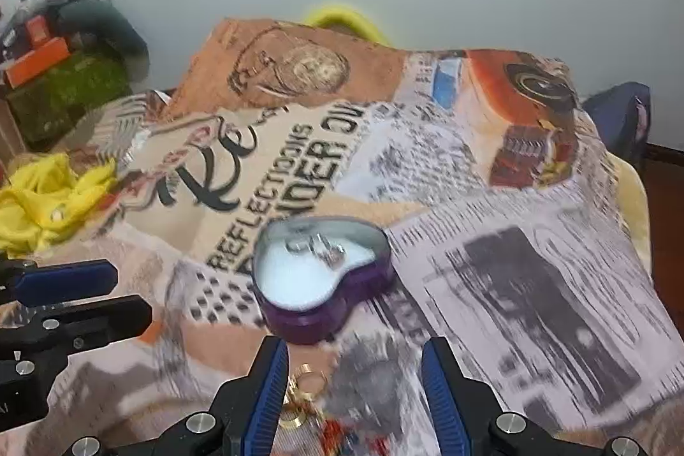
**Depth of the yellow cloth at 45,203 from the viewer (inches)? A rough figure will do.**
21 inches

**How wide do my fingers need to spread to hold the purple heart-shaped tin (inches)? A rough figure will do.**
4 inches

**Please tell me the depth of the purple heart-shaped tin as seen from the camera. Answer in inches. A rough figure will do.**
11 inches

